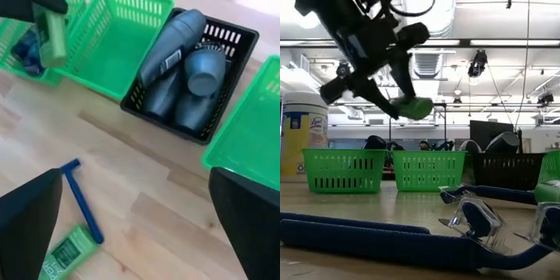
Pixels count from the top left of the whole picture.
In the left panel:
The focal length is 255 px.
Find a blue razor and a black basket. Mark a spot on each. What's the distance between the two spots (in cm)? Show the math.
Blue razor: pixel (82, 200), depth ≈ 33.5 cm
Black basket: pixel (193, 74), depth ≈ 26.3 cm
Gap across the image ≈ 19.4 cm
Depth gap = 33.5 − 26.3 = 7.2 cm
Straight-line distance = √(gap across the image² + depth gap²) = √(19.4² + 7.2²) = 20.7 cm
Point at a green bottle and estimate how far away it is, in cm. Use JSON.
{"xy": [65, 253], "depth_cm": 30.7}
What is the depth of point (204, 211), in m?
0.311
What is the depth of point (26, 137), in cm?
38.5
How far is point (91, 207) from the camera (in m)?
0.339
